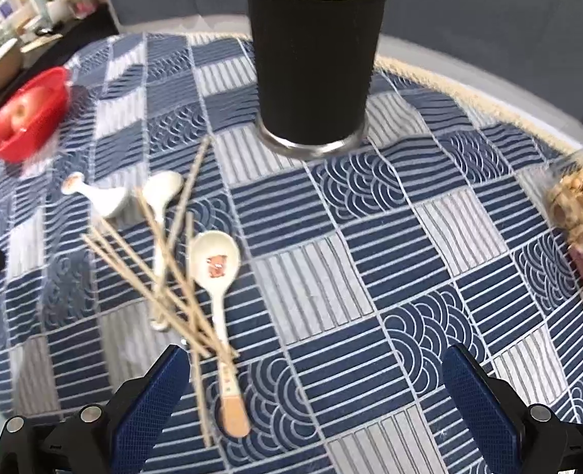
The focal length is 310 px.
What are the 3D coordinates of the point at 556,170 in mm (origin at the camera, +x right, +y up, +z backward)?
(328, 92, -283)

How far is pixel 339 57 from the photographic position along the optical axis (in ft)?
0.631

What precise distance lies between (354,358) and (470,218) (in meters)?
0.168

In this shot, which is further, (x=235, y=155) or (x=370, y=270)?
(x=235, y=155)

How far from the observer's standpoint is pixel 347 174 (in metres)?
0.280

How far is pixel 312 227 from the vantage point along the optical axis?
25.7cm

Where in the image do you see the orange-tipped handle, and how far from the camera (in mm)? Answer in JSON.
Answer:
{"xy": [234, 415], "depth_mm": 192}

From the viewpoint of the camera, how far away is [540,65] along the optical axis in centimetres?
29.4

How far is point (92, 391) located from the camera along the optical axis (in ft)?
0.650

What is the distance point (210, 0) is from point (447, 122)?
1.439ft

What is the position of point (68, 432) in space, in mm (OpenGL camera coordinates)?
(-60, -49, -54)

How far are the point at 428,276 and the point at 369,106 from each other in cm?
20.0

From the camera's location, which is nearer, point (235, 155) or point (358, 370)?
point (358, 370)

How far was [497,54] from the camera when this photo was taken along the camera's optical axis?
0.324m

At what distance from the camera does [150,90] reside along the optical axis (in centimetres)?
35.6

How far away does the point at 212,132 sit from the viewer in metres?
0.310

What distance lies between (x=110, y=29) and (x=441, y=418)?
2.796ft

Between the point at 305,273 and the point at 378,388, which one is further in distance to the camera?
the point at 305,273
